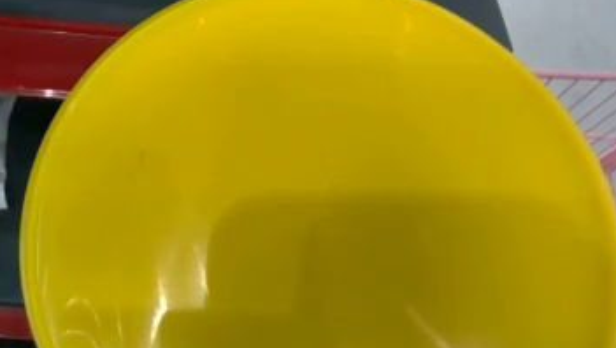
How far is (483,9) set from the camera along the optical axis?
1.133 ft

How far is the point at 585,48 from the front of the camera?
2030 millimetres

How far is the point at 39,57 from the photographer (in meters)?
0.278

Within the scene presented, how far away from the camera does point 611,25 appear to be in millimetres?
2123

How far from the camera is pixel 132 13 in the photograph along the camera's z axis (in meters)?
0.285

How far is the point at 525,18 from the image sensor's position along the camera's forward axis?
6.708 feet

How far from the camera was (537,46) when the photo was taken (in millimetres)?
1987
